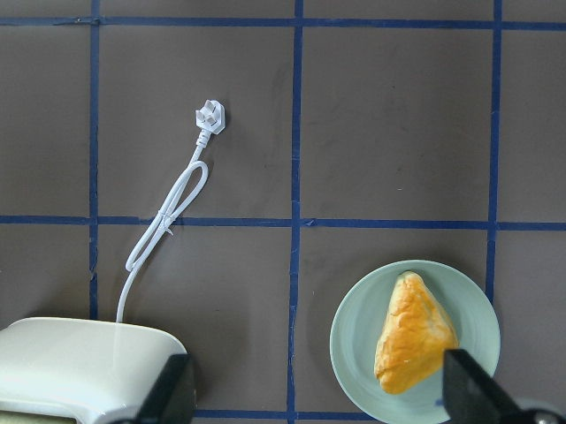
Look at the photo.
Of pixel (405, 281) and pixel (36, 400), pixel (36, 400) is higher.
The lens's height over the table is 49.6 cm.
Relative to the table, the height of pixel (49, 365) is 13.1 cm.
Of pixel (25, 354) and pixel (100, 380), pixel (100, 380) is higher.
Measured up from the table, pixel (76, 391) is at 15.8 cm.
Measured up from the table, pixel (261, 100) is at 0.0 cm.
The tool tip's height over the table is 33.9 cm.
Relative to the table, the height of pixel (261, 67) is 0.0 cm.
